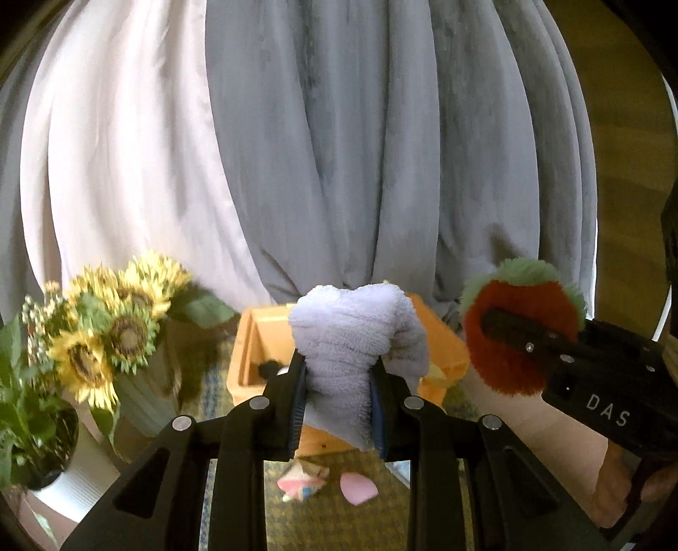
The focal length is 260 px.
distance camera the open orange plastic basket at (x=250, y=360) ~12.3 inches
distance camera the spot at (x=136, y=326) ~8.3 inches
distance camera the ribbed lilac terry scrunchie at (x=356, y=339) ~4.0 inches
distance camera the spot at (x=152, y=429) ~11.3 inches
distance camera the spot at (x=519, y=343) ~4.1 inches
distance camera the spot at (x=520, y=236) ~14.2 inches
